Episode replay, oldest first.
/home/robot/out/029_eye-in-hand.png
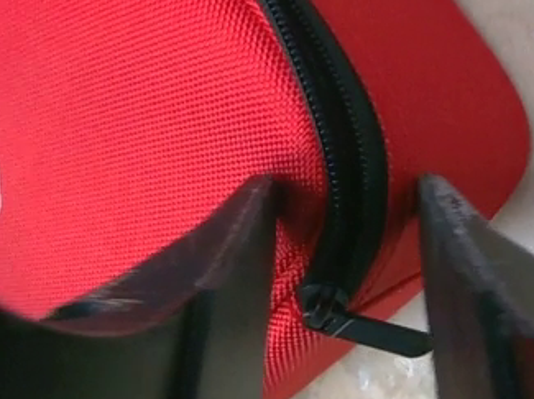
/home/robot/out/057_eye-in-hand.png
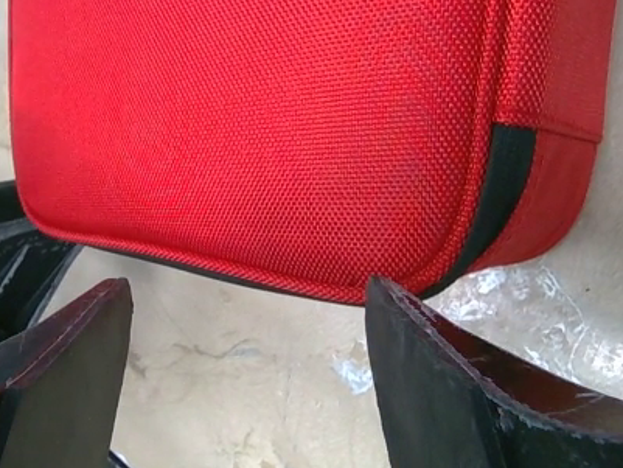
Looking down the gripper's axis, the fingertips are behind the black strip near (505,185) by 0.7 inches.
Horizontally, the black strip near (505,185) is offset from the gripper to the right.
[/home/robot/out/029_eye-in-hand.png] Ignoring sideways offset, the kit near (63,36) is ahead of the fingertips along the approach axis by 1.9 inches.
